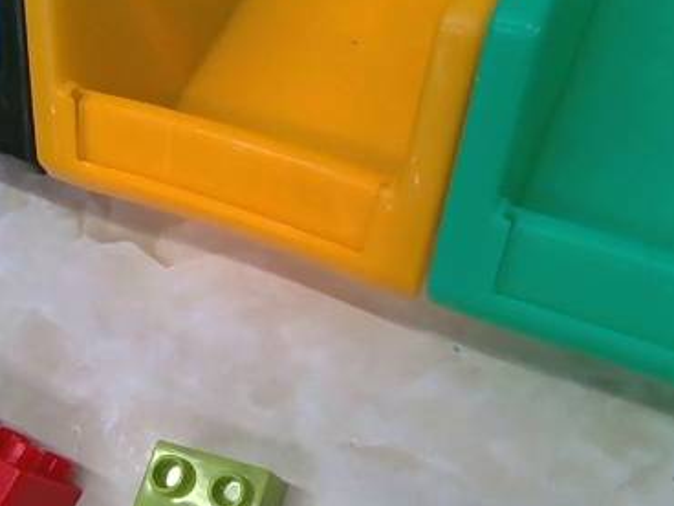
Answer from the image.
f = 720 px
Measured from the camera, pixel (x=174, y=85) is 24.4 centimetres away.
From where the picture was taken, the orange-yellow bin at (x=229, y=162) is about 18.8 centimetres away.
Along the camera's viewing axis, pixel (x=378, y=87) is 24.0 centimetres out.
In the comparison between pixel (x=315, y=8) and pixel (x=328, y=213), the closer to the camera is pixel (x=328, y=213).
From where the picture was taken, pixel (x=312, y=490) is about 18.8 centimetres away.
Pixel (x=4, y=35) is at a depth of 19.9 centimetres.
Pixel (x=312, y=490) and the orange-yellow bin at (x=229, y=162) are 8.9 centimetres apart.
